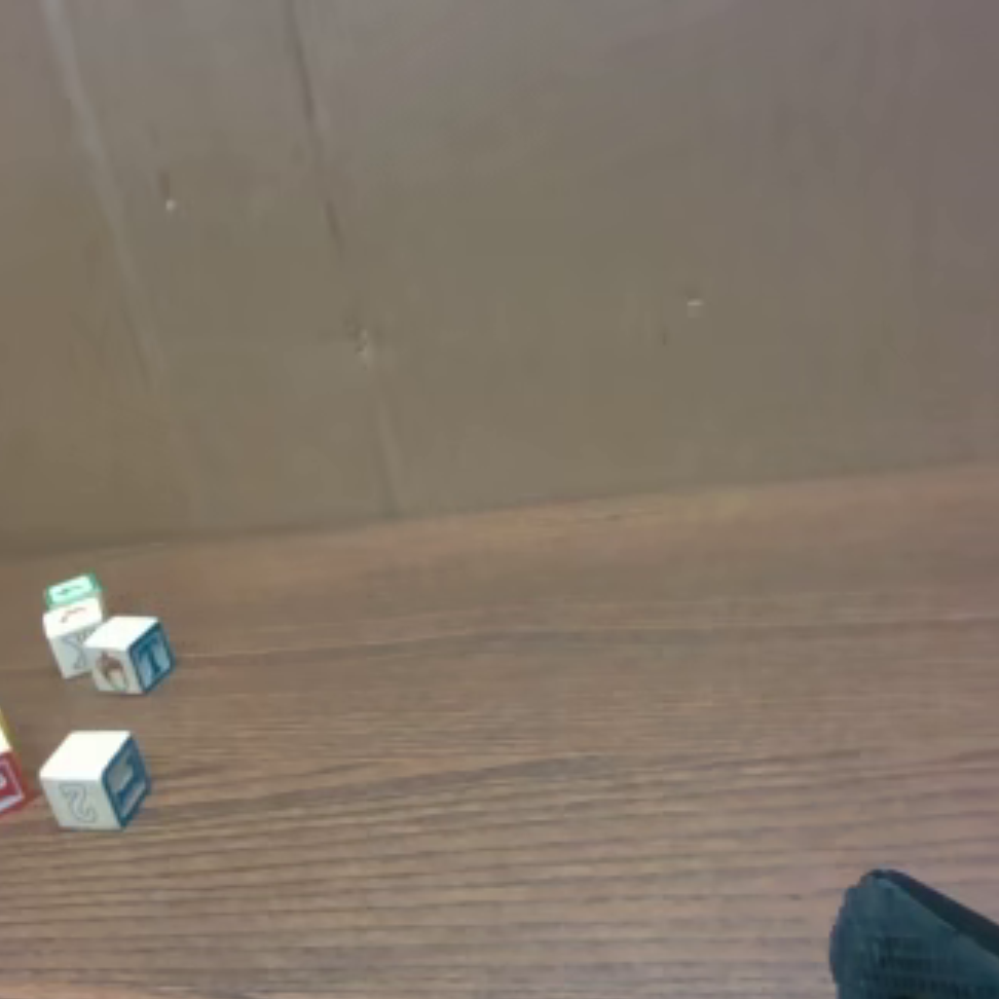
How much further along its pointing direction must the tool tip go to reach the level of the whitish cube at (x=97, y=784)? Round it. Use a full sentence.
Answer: In the gripper's forward direction, the gap from the tips to the whitish cube at (x=97, y=784) measures 26 centimetres.
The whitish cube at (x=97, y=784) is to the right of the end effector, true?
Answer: No
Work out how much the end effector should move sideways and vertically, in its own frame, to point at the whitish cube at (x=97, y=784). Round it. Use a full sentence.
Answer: To center the whitish cube at (x=97, y=784) on the tool axis, the gripper moves 11 centimetres to the left and 19 centimetres down.
